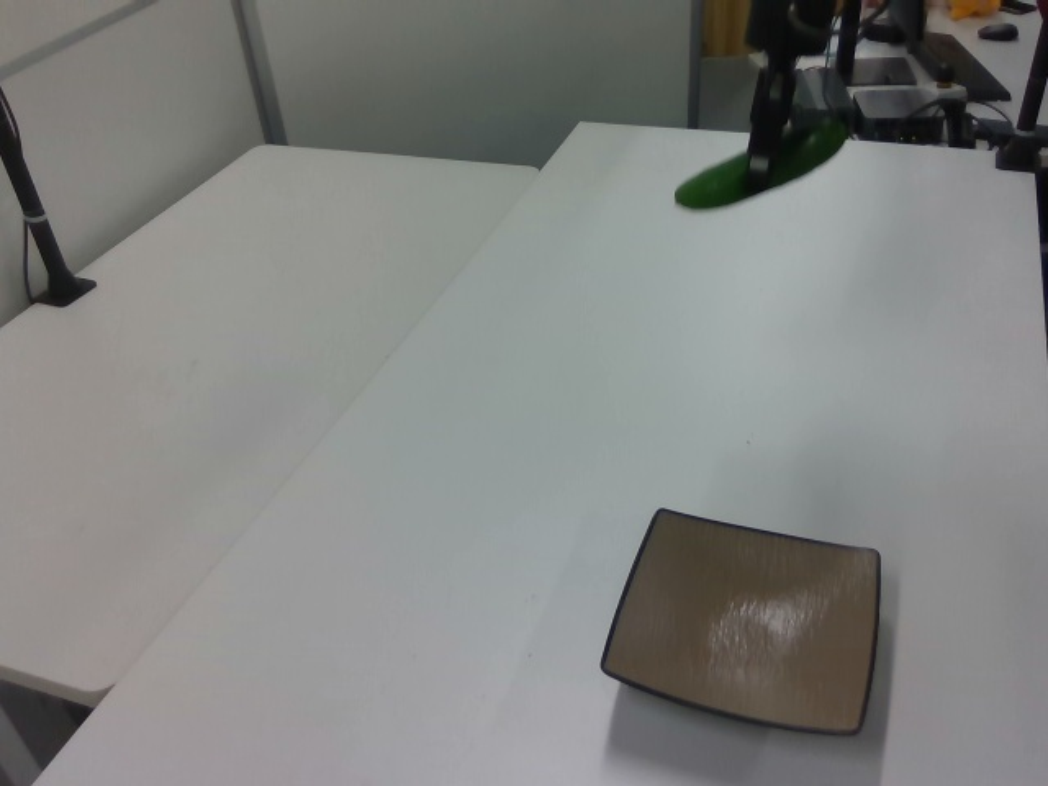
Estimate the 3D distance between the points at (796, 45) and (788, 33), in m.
0.013
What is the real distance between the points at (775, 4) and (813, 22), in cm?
3.6
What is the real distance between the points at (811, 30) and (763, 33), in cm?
4.0
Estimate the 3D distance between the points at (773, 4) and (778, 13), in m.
0.010
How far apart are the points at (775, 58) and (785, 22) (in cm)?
3.1
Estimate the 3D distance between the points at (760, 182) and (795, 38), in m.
0.132
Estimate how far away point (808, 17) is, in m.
0.863
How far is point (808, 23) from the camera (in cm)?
86.7
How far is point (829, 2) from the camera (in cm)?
88.8
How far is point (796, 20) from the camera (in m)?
0.865
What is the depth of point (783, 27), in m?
0.870
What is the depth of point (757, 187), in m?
0.952
